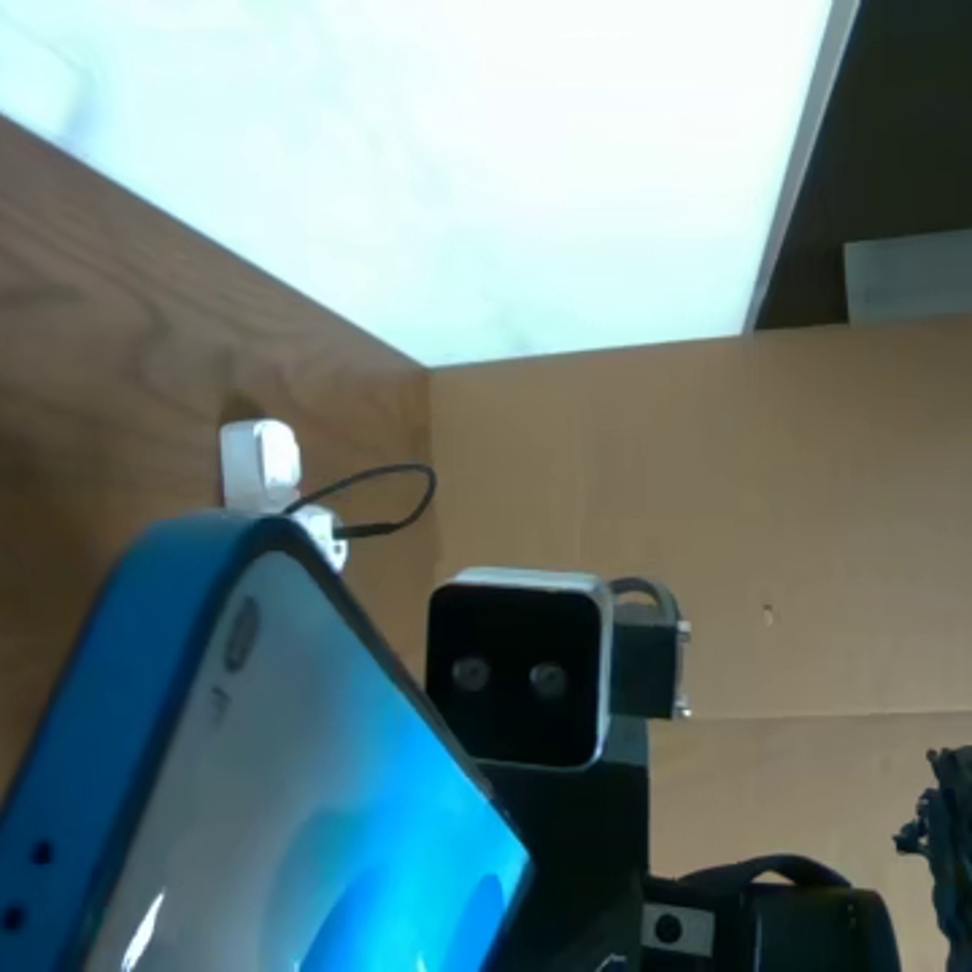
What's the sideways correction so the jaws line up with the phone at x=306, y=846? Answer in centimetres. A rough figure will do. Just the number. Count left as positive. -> +2
